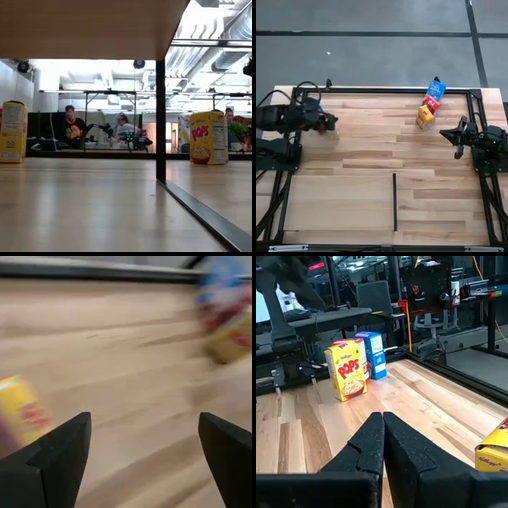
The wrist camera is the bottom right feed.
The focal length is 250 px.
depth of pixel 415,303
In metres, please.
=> 2.426 metres
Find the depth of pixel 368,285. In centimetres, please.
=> 341.8 centimetres
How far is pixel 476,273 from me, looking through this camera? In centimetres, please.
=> 364.8 centimetres
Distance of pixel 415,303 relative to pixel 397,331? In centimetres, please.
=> 56.8 centimetres
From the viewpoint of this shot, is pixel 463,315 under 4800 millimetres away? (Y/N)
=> Y
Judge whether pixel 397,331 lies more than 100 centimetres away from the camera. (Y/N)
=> Y
